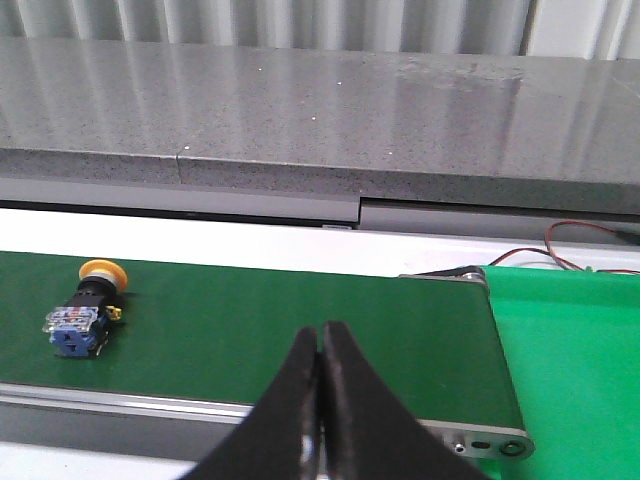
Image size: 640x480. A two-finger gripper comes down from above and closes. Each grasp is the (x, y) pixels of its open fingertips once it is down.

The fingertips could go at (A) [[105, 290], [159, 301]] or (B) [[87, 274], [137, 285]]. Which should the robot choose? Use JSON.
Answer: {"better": "B", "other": "finger_hits_object"}

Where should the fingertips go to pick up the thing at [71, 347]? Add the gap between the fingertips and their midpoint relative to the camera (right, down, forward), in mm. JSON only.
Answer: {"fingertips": [[27, 334], [138, 327]], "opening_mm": 82, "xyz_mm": [-178, 78, 379]}

